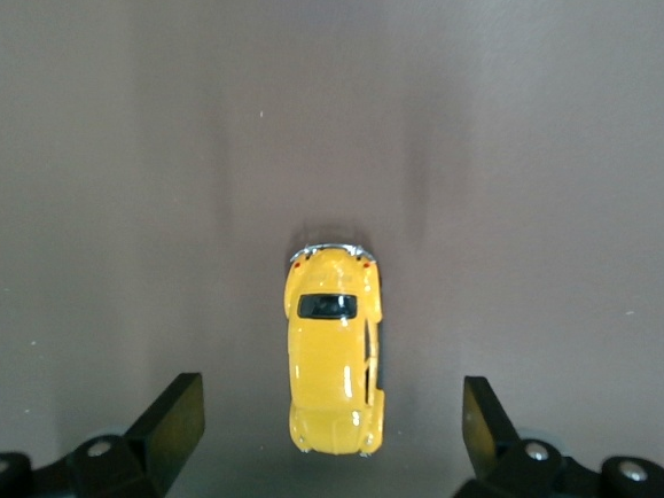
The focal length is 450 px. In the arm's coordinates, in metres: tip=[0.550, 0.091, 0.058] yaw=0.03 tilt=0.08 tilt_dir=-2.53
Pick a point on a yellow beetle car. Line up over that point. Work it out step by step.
Yellow beetle car: pixel (335, 348)
Spot straight below the gripper: (345, 349)
Error right in the picture ~ -0.004 m
Error up in the picture ~ 0.000 m
Picture right, in the arm's axes = (cos(yaw), sin(yaw)) = (cos(0.03), sin(0.03)) = (1.000, 0.030)
Picture up, in the arm's axes = (-sin(yaw), cos(yaw)) = (-0.030, 1.000)
Move = error right * picture right + error up * picture up = -0.004 * (1.000, 0.030) + 0.000 * (-0.030, 1.000) = (-0.004, 0.000) m
New position = tip + move = (0.550, 0.091) + (-0.004, 0.000) = (0.546, 0.091) m
Distance to move = sqrt((-0.004)**2 + 0.000**2) = 0.004 m
Already lined up (within 0.02 m)? 0.004 < 0.02, so yes
